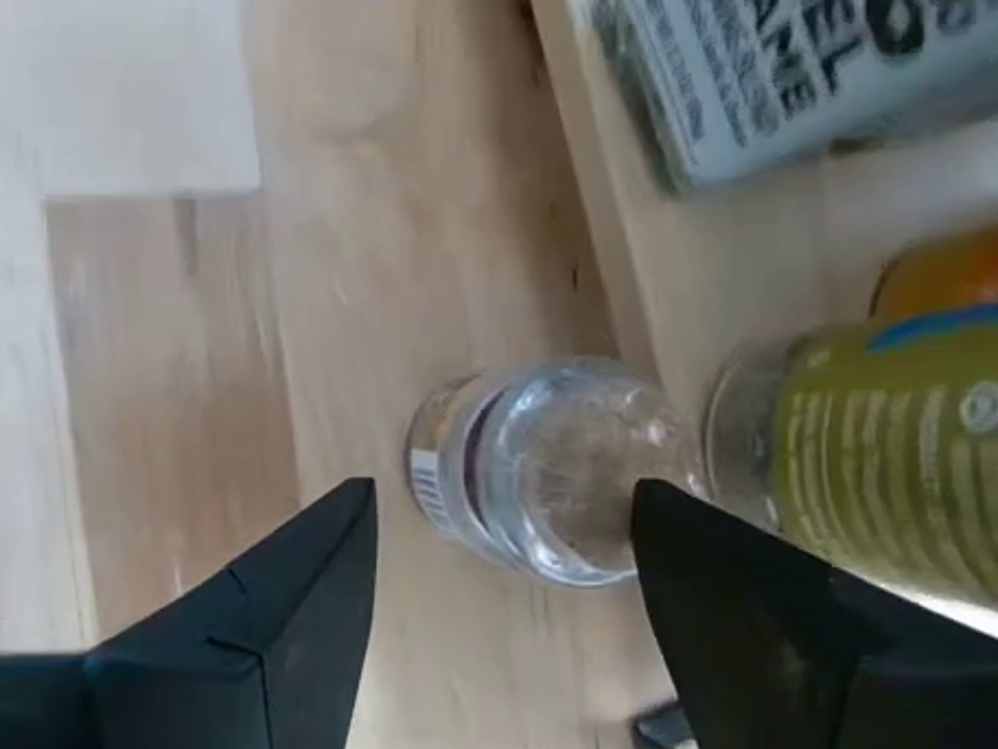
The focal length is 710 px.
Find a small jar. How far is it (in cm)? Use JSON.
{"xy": [539, 441], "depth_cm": 11.5}
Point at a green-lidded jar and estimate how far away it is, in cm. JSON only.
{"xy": [918, 439], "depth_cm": 9.3}
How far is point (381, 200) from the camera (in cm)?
16.3
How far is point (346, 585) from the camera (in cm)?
8.4
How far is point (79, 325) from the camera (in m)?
0.14
